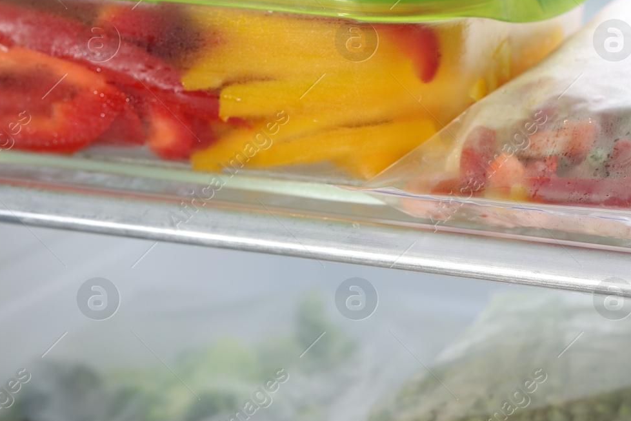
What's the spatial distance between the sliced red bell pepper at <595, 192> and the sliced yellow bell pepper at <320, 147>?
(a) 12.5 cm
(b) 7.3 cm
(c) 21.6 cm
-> (b) 7.3 cm
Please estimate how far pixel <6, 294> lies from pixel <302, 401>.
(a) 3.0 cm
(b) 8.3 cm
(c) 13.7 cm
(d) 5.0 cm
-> (c) 13.7 cm
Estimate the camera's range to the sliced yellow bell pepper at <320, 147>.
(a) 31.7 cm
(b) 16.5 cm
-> (a) 31.7 cm
